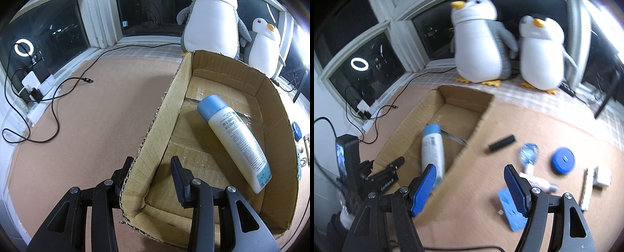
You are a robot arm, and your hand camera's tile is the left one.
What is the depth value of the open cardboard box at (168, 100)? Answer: 0.113 m, roughly.
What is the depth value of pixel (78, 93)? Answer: 0.232 m, roughly.
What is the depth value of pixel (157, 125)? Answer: 0.098 m, roughly.
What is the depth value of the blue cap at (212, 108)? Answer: 0.136 m, roughly.
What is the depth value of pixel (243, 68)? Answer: 0.157 m, roughly.
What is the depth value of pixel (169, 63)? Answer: 0.262 m, roughly.
